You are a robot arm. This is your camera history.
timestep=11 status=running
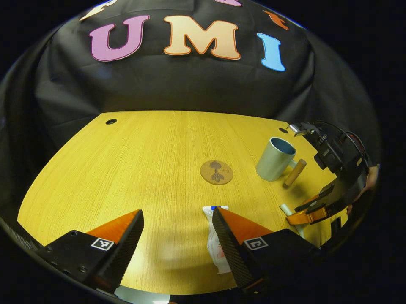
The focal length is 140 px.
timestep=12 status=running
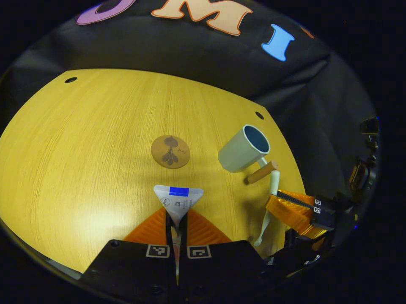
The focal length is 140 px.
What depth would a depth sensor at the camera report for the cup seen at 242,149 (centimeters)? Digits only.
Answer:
24.9
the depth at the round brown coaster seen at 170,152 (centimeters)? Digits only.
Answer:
28.0
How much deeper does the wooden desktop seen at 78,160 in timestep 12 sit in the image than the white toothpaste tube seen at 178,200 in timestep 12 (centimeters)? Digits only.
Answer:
5.5
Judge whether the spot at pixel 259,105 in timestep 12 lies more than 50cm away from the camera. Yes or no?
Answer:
Yes.
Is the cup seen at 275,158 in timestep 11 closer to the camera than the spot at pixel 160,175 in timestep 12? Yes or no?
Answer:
No.
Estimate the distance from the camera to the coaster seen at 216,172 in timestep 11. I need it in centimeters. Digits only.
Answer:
34.3
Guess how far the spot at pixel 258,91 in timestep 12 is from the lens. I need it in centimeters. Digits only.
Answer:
64.0
